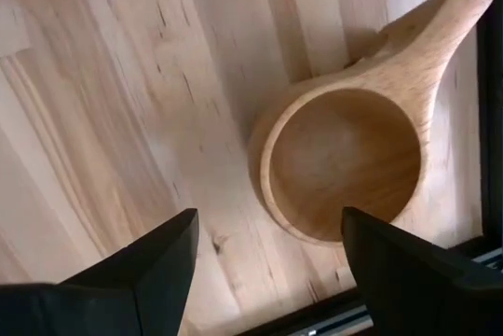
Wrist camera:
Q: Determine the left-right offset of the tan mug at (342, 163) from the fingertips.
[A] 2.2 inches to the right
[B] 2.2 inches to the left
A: [A] 2.2 inches to the right
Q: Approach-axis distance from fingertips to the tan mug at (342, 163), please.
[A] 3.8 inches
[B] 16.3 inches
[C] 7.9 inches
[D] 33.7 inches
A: [A] 3.8 inches
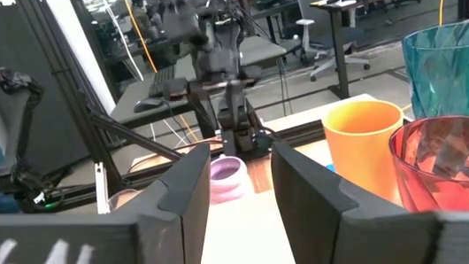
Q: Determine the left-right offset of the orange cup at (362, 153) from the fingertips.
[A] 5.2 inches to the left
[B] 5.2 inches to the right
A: [B] 5.2 inches to the right
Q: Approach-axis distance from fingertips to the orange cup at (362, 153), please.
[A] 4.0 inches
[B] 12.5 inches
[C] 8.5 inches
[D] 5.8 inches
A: [D] 5.8 inches
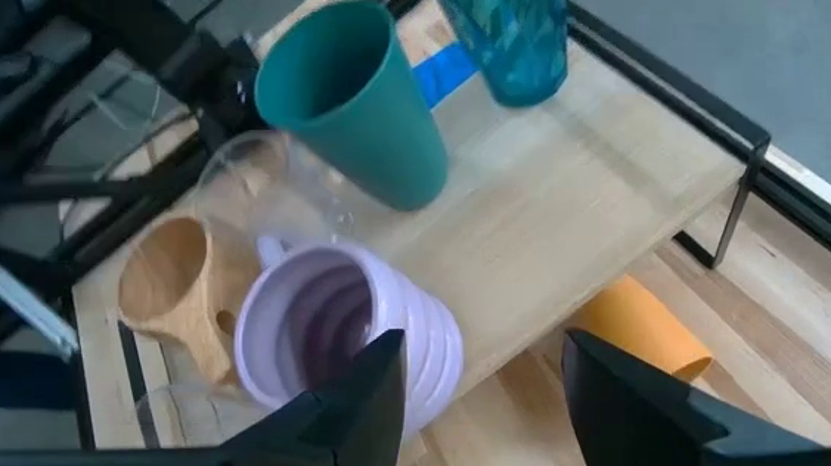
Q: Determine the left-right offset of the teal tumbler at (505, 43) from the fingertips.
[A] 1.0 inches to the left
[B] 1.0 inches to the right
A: [B] 1.0 inches to the right
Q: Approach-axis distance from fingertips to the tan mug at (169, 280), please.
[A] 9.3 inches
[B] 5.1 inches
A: [A] 9.3 inches
